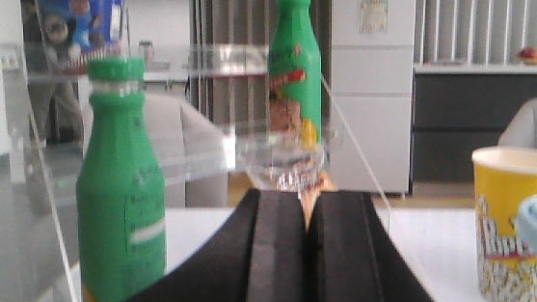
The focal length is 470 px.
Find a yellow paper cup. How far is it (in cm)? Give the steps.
Position in the image: (511, 175)
Edges: (490, 300), (526, 149)
Size in the image = sqrt((526 - 490)**2 + (300 - 149)**2) = 155 px
Actual size ~ 20.3 cm
Depth = focal length * actual size / size in the image = 470 * 20.3 / 155 = 61.6 cm
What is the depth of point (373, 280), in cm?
8.1
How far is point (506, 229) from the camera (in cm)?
57.8
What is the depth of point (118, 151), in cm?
36.1
